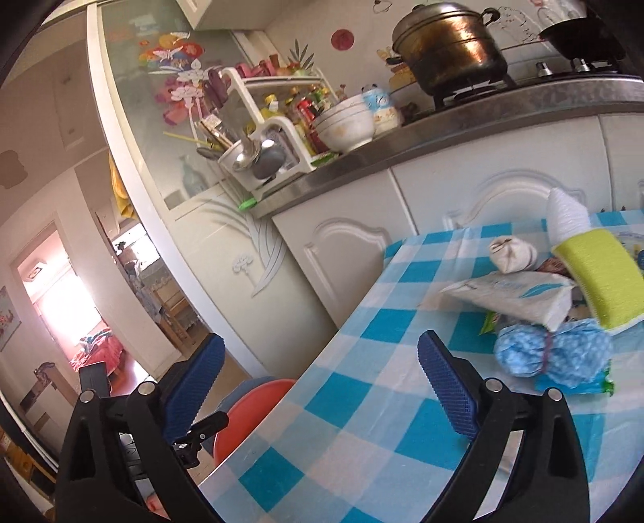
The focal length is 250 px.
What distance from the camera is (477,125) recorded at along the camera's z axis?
259 millimetres

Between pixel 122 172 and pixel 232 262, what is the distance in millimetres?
428

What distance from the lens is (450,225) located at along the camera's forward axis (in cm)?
40.8

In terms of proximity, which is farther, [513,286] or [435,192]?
[435,192]

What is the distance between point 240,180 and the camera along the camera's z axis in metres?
0.59

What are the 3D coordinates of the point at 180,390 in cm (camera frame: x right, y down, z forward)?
(-5.0, 4.3, 6.8)

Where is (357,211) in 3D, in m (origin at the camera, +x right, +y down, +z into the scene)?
(0.072, -0.116, 0.517)

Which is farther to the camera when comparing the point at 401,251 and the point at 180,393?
the point at 401,251

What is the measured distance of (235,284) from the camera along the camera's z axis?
0.70m

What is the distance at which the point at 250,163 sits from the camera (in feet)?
1.60

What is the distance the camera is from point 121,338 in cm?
175.1

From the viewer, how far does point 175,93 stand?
0.55m

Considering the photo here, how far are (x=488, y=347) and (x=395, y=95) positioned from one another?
89.3 centimetres

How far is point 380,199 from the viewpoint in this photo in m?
0.47

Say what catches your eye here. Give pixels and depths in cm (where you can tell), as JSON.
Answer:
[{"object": "checked table", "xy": [362, 382], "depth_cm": 22.9}, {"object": "blue ball", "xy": [552, 354]}]

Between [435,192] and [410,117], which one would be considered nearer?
[435,192]

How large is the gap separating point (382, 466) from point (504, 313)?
154mm

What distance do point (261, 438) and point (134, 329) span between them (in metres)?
2.44
